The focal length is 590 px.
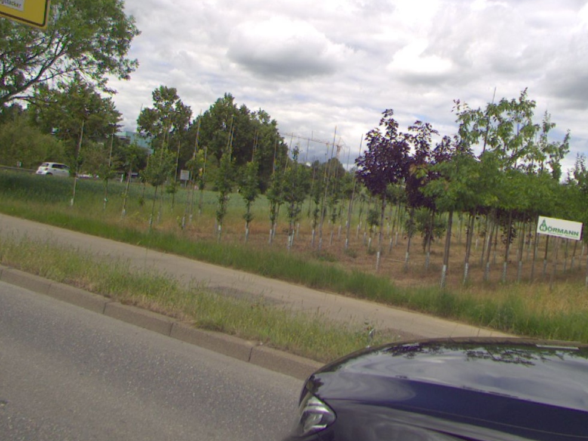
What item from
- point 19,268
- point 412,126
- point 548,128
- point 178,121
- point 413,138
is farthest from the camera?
point 178,121

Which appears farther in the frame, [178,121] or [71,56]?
[178,121]

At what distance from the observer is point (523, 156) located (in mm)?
18590

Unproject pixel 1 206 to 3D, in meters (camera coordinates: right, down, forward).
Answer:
(-10.44, -0.53, 22.09)

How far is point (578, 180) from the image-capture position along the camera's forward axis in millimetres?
19650

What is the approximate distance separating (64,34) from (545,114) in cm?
2032

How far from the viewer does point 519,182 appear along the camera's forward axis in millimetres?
17964

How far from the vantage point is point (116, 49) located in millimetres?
31733

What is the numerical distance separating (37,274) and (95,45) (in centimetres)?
2474

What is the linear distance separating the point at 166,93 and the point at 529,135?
151 ft

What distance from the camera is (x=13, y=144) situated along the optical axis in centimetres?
7943

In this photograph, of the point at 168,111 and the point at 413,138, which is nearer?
the point at 413,138

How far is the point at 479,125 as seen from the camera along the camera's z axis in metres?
16.3

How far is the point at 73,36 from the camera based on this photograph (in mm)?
25655

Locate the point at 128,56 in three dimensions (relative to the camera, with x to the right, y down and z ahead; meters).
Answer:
(-9.07, -8.79, 33.27)

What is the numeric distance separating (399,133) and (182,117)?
44.2 m

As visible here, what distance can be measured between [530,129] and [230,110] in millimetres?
50481

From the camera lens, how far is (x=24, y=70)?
29307 millimetres

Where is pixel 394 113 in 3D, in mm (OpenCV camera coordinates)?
(3095, -3117, 17589)

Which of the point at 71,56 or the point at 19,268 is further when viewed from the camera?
the point at 71,56

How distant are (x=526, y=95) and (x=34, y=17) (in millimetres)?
14884

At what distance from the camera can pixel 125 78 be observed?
33060mm

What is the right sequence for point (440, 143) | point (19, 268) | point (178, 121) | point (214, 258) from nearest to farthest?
point (19, 268) → point (214, 258) → point (440, 143) → point (178, 121)
